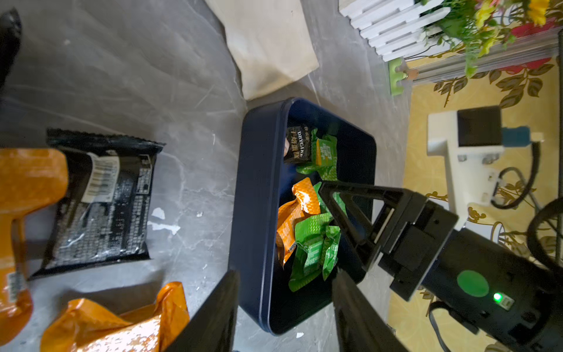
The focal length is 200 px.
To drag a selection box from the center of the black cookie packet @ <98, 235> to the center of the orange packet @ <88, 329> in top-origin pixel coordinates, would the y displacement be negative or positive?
positive

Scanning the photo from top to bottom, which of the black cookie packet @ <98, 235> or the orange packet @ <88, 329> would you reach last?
the orange packet

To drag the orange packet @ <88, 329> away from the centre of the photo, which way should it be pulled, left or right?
left

